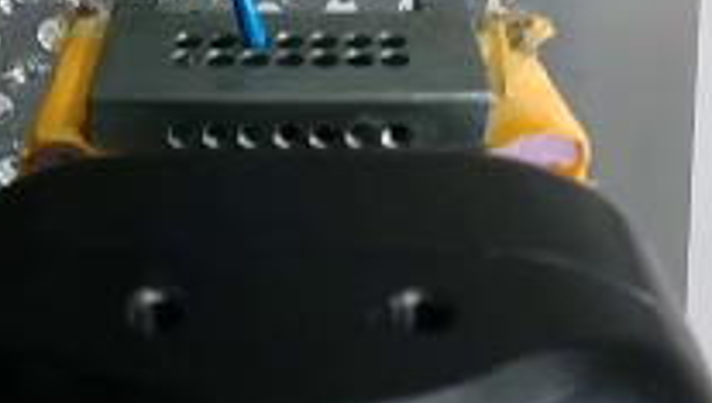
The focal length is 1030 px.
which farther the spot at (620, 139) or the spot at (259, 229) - the spot at (620, 139)
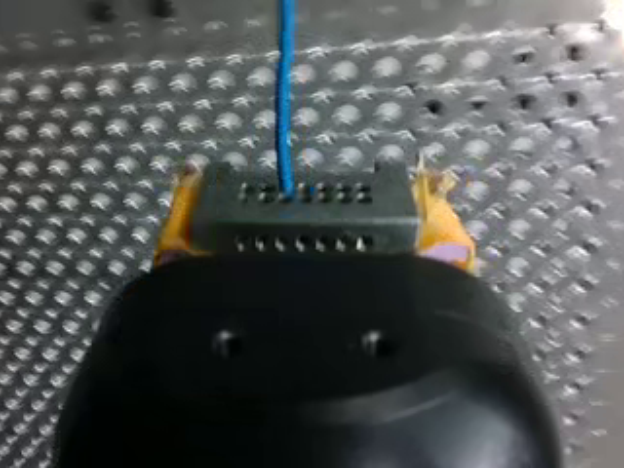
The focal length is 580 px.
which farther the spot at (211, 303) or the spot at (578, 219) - the spot at (578, 219)
